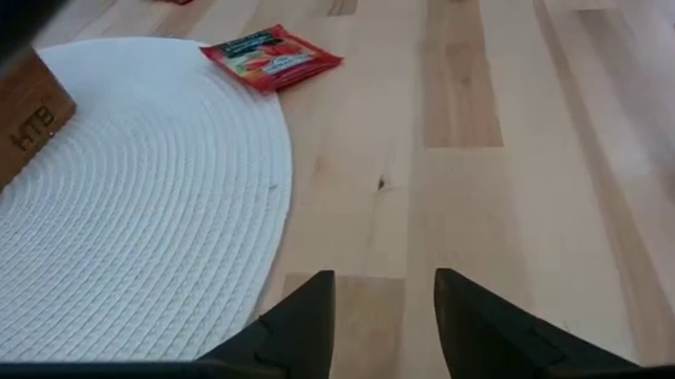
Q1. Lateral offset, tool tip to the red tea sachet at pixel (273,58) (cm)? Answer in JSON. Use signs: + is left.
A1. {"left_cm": 6.1}

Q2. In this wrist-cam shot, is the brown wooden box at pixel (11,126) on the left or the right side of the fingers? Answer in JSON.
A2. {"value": "left"}

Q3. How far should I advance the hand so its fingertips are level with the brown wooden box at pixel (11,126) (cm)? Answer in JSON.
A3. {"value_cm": 11.6}

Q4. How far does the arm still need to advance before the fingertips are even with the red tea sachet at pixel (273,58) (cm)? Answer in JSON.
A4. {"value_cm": 17.5}

